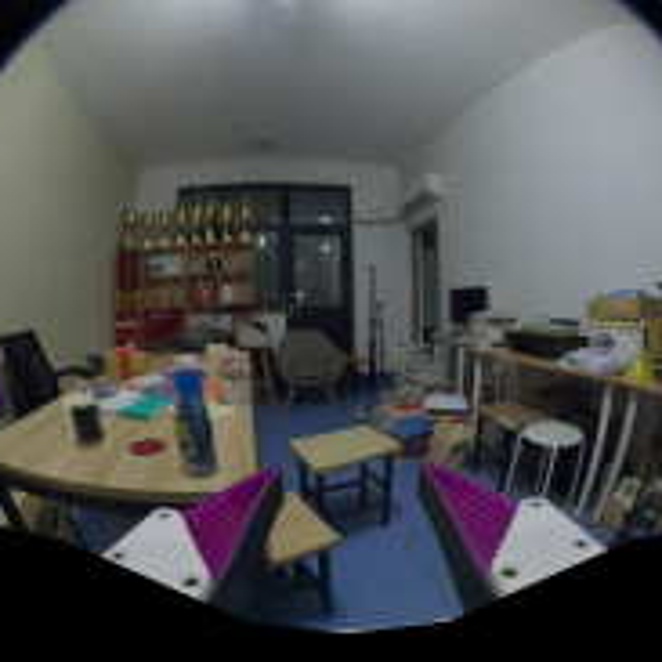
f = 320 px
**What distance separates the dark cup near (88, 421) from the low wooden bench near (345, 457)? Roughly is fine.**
approx. 1.0 m

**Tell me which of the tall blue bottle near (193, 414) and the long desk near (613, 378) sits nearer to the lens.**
the tall blue bottle

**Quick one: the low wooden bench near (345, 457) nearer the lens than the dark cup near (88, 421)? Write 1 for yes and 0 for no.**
0

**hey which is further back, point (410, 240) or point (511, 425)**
point (410, 240)

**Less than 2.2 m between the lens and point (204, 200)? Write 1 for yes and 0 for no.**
0

